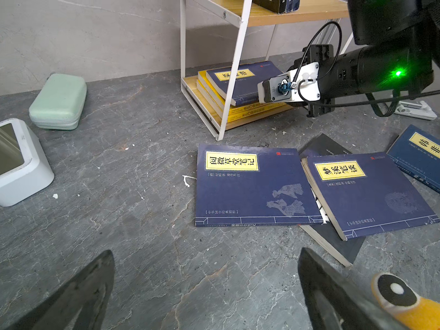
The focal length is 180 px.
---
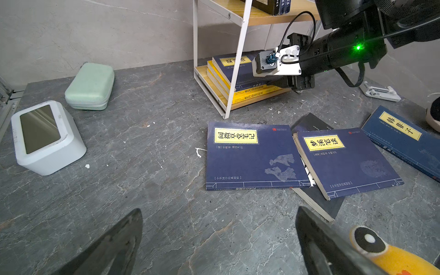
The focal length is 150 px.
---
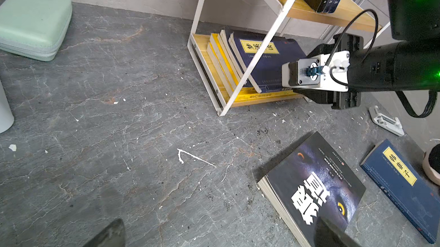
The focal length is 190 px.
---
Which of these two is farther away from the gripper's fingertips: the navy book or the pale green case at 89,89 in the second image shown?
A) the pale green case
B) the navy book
A
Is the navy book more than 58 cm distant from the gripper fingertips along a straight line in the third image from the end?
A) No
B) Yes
A
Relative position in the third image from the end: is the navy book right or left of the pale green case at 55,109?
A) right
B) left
A
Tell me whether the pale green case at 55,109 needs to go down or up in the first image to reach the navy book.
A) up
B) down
B
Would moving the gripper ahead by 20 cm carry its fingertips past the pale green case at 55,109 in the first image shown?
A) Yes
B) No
B
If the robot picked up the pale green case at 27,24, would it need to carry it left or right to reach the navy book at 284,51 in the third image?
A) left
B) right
B
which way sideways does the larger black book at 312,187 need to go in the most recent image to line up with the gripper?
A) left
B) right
A
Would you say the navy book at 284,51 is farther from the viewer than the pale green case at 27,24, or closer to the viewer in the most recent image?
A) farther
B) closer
A
